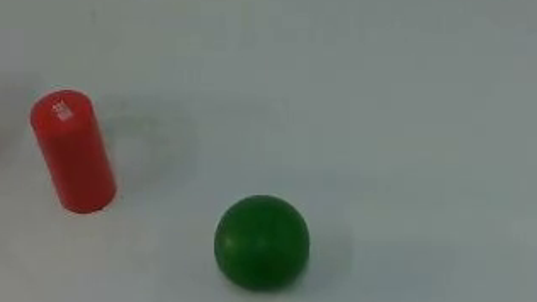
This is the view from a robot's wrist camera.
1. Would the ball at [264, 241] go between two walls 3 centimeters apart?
nope
